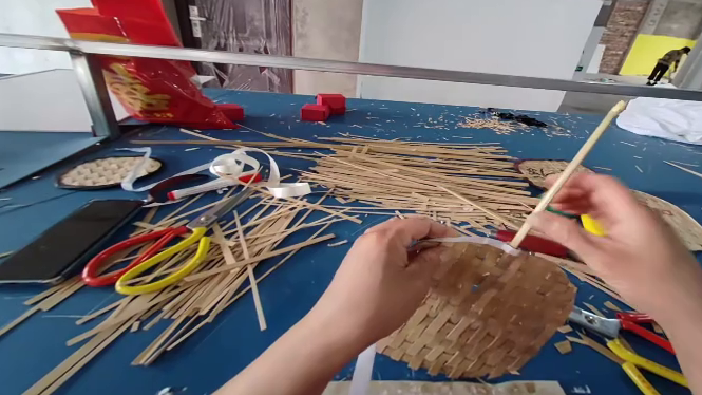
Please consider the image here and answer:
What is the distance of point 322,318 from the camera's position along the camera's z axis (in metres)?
0.224

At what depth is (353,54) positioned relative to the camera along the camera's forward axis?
2.368 meters

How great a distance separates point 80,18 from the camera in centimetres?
61.3

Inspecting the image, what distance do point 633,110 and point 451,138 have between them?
82.8cm

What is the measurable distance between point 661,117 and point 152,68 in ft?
5.178

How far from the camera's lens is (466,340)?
318mm

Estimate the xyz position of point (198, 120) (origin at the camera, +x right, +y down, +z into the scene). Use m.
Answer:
(-0.375, -0.257, 0.848)

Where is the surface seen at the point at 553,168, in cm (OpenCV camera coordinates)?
(47.0, -8.4, 71.6)

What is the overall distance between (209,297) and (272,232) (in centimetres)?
12.4

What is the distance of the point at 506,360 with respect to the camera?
0.326 meters

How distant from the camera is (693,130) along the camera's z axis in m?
0.965

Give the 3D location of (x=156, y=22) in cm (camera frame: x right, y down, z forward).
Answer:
(-41.3, -48.7, 66.6)

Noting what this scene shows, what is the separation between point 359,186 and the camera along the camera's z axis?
63.3 cm

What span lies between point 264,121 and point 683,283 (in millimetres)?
953

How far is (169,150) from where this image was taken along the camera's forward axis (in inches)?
29.86

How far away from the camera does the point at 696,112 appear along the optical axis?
36.93 inches
